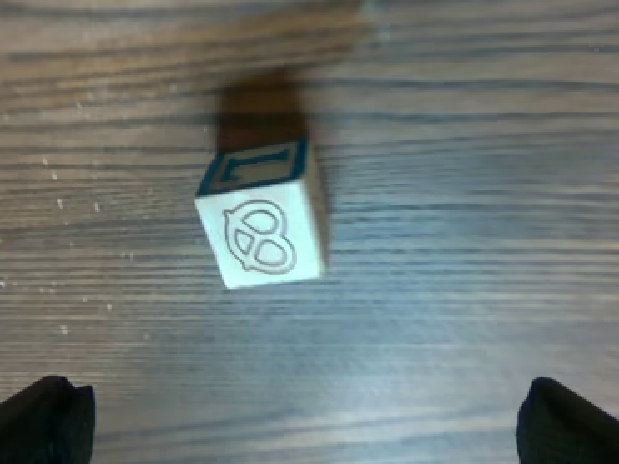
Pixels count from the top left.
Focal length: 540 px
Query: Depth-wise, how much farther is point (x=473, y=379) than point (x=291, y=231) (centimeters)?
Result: 6
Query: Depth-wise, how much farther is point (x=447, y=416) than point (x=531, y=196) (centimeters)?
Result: 5
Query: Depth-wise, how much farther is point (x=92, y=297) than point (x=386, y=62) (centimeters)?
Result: 5
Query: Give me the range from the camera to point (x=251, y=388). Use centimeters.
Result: 22
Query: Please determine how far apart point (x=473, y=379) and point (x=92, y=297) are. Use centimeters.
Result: 14
